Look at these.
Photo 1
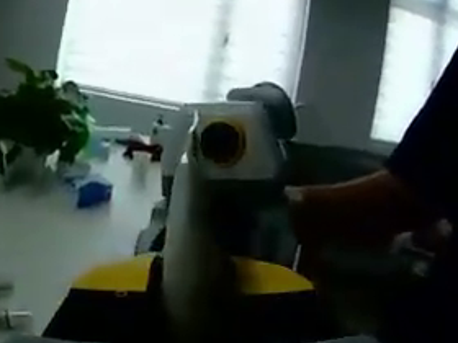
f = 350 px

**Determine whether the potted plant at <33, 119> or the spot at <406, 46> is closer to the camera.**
It looks like the potted plant at <33, 119> is nearer.

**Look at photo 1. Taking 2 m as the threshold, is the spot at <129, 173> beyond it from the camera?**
nope

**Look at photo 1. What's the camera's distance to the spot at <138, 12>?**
Depth: 2.24 m.

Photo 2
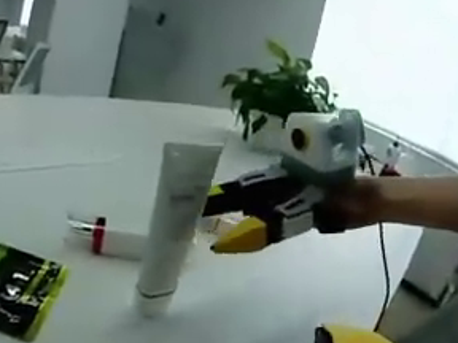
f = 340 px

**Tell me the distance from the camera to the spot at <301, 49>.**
2.59 m, roughly.

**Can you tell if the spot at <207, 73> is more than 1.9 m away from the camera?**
yep

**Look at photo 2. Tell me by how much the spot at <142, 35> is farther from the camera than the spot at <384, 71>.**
Around 1.30 m deeper.

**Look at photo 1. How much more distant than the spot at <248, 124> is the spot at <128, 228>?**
0.66 m, approximately.

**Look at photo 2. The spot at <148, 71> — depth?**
3.55 m from the camera.

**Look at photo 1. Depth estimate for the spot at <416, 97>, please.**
It's 2.50 m away.

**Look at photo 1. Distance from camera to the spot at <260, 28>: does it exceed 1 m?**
yep

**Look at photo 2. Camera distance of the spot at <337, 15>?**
Roughly 2.39 m.

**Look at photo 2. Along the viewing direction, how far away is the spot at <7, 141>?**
About 0.60 m from the camera.

